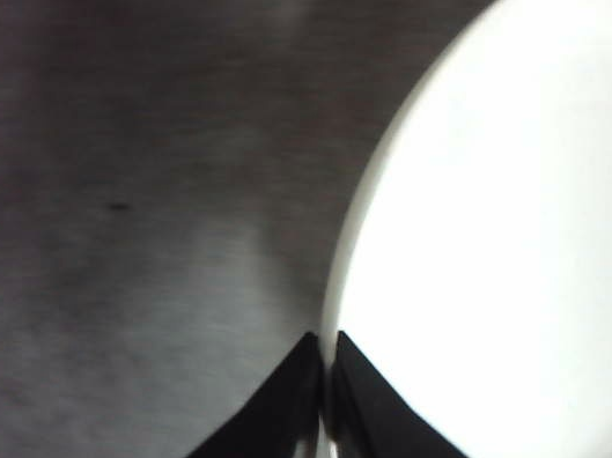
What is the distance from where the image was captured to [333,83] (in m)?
0.162

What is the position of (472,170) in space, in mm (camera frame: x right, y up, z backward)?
(48, 17, -149)

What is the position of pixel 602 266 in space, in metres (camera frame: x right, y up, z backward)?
(0.106, -0.014, -0.186)

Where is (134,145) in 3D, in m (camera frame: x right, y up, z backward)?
(-0.045, 0.022, -0.141)

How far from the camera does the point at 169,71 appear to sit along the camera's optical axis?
5.51 inches

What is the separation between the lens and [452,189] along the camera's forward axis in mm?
147

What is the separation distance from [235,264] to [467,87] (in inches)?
3.32

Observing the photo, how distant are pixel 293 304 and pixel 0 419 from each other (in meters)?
0.087

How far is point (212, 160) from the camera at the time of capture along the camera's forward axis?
0.151 m

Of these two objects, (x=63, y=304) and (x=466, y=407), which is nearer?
(x=63, y=304)

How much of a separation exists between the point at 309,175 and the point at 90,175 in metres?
0.063

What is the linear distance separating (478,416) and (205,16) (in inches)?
5.82

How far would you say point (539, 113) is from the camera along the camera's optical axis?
152 mm

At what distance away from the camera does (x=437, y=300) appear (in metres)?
0.155

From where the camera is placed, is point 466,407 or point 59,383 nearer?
point 59,383

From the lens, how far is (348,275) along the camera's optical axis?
114 mm

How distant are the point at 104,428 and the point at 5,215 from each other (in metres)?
0.068

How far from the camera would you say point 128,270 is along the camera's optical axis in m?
0.149

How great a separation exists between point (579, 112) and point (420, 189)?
0.199 feet

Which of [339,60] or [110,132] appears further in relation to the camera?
[339,60]

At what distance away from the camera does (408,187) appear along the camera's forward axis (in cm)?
13.9
